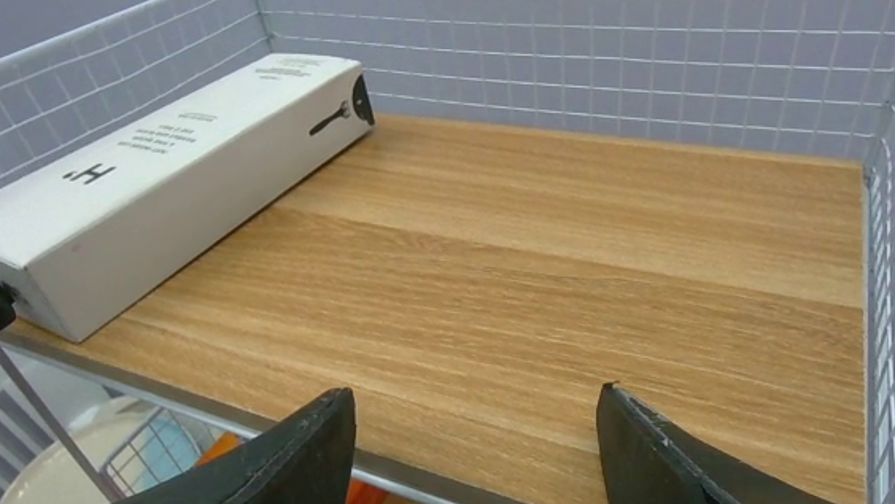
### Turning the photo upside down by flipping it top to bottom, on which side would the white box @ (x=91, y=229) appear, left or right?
left

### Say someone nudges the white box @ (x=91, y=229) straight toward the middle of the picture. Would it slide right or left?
right

